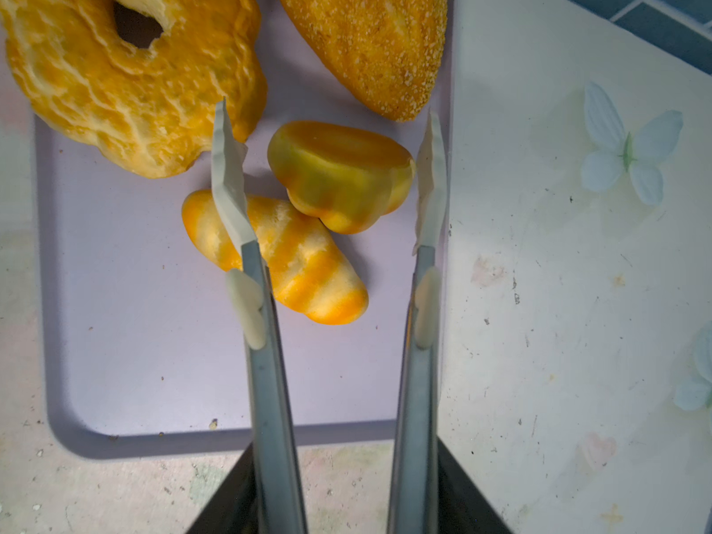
Between the point at 183,159 and the point at 671,387, the one lying at greater depth is the point at 671,387.
The estimated depth of the point at 55,176 from the camera is 18 centimetres.
Of the two, the point at 632,187 and the point at 451,135, the one nearest the camera is the point at 451,135.
